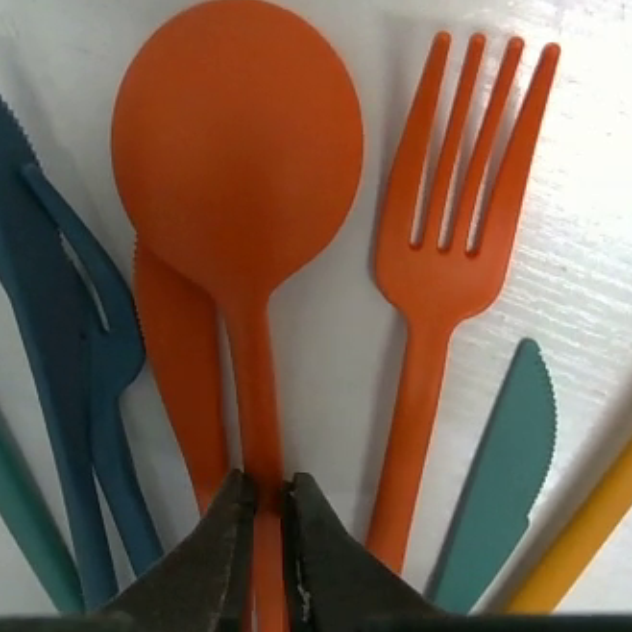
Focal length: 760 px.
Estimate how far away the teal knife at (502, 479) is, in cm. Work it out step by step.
Actual span ≈ 1.4 cm
Endpoints: (471, 468), (538, 493)
Span in pixels = sqrt((538 - 471)^2 + (493 - 468)^2) = 72 px
Distance from the camera = focal length * actual span / span in pixels = 760 * 1.4 / 72 = 14.8 cm
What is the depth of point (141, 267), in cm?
13.6
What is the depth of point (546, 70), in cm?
11.5
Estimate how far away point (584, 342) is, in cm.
13.4
